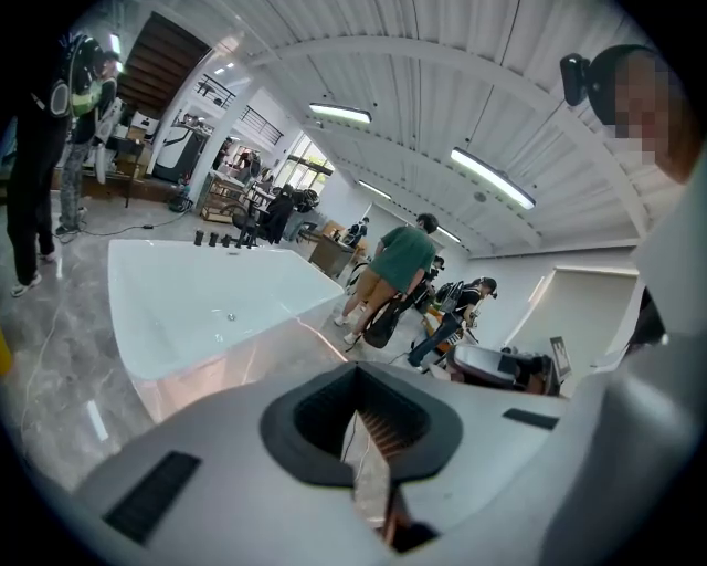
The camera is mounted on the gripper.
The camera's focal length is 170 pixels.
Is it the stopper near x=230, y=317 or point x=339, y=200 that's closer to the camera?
stopper near x=230, y=317
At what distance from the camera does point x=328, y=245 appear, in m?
2.782
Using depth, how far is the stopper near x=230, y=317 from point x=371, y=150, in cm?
408.6
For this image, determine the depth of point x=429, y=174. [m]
2.834
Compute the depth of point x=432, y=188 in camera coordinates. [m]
3.298
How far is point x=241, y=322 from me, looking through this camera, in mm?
1066
